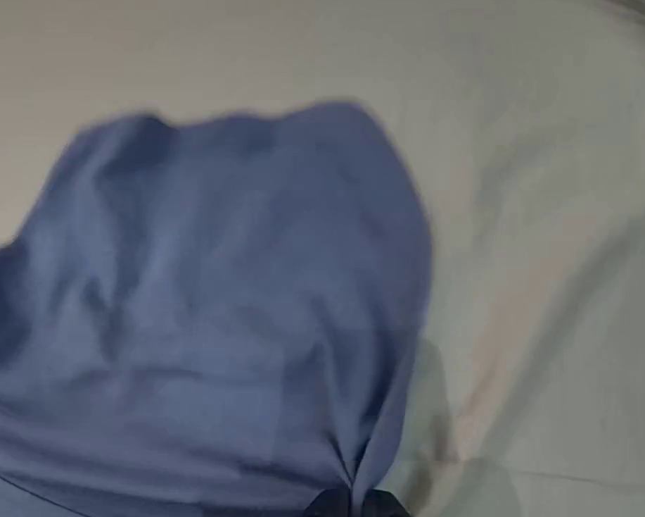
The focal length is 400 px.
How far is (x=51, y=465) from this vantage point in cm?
11.3

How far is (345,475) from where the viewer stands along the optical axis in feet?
0.347

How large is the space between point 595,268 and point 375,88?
0.487 ft

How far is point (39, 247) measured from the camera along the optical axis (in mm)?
153

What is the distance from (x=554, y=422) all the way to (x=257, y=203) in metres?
0.142

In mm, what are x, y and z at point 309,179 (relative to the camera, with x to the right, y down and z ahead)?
(-6, -33, 166)

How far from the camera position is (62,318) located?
0.456 ft

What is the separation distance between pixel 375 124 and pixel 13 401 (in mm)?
205

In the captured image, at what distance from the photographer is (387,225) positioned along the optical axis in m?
0.157

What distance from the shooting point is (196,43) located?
23.9 cm

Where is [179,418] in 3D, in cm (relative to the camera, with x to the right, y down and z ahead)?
(-4.9, 5.2, 12.2)

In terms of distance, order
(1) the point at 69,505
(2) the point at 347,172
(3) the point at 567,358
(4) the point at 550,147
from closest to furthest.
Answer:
(1) the point at 69,505
(3) the point at 567,358
(2) the point at 347,172
(4) the point at 550,147

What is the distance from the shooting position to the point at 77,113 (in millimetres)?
201

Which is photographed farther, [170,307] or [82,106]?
[82,106]

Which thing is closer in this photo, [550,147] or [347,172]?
[347,172]

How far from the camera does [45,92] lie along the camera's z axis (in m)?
0.217

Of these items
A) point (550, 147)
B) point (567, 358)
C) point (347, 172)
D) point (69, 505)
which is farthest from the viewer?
point (550, 147)

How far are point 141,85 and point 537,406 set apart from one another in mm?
259

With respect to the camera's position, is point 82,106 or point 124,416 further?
point 82,106

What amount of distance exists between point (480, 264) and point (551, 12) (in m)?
0.382

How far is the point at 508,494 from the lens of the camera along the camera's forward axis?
4.26 inches

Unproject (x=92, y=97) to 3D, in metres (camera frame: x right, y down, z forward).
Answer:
(-0.139, -0.102, 0.209)

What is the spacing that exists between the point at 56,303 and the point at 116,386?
0.047 meters
